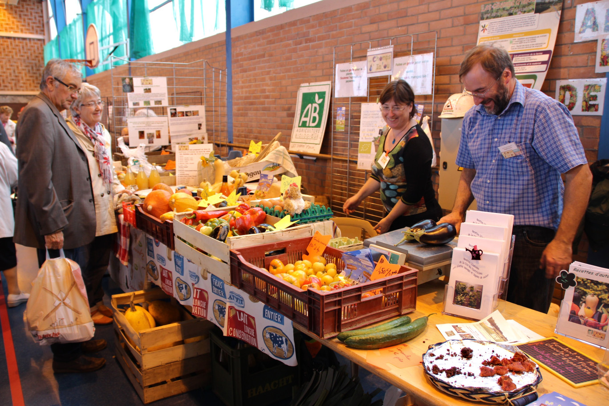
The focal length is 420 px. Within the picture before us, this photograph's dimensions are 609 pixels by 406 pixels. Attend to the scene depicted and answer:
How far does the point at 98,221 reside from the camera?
334cm

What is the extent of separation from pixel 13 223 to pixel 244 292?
3.02 m

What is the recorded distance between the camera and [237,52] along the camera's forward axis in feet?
23.6

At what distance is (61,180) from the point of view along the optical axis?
9.28ft

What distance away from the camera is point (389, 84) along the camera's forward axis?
278 cm

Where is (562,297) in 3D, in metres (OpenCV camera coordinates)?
(2.08, 0.76, 3.39)

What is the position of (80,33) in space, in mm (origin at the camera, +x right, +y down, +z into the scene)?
(-8231, -6220, 15438)

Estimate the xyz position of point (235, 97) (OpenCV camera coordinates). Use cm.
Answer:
(-124, -190, 755)

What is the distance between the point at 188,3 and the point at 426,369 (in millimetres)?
9039

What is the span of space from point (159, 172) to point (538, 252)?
12.2 ft

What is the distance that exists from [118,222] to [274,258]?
220 centimetres

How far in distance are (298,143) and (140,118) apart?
212 cm

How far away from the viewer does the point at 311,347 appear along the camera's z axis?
8.61 feet

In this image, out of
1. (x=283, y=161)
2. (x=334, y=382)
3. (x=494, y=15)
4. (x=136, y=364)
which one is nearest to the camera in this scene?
(x=334, y=382)

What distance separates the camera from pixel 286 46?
6059mm

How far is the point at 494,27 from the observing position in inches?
138

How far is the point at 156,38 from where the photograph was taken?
1077 centimetres

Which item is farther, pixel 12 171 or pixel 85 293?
pixel 12 171

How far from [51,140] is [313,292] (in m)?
2.17

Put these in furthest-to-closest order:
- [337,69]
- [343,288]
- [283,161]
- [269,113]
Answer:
[269,113]
[337,69]
[283,161]
[343,288]

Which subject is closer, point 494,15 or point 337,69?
point 494,15

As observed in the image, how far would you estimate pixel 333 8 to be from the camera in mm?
5199

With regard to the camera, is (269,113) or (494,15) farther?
(269,113)
